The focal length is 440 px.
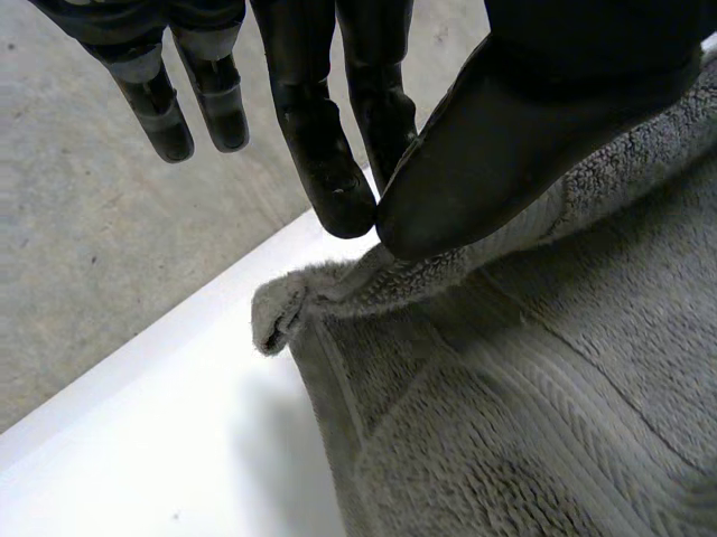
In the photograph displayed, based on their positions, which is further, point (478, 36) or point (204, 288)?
point (478, 36)

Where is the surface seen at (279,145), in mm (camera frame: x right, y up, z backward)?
(-110, 174, -603)

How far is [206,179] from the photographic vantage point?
557 mm

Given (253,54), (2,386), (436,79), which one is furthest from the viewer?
(436,79)

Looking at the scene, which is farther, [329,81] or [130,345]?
[329,81]

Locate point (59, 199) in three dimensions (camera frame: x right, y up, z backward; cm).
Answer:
(-32.9, 8.0, -47.8)

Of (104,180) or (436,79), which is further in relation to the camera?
(436,79)

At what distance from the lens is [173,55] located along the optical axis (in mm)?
524

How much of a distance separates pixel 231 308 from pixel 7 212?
26.0cm

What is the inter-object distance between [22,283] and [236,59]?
14.35 inches

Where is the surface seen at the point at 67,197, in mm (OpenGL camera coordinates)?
(-322, 83, -482)

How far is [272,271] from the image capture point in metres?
0.484

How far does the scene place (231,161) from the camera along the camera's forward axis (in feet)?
1.872

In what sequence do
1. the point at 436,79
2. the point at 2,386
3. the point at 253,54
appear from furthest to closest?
the point at 436,79 > the point at 253,54 > the point at 2,386

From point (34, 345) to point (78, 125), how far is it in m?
0.247

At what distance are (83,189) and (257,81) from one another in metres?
0.253

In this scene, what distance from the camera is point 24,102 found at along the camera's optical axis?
45.5cm

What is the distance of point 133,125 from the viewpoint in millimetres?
510

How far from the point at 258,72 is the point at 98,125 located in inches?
8.20

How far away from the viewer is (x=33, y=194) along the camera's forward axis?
0.465m

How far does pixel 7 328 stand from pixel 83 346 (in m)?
0.073

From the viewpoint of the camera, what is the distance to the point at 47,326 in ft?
1.582

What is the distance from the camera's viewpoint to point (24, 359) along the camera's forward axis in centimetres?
47.4
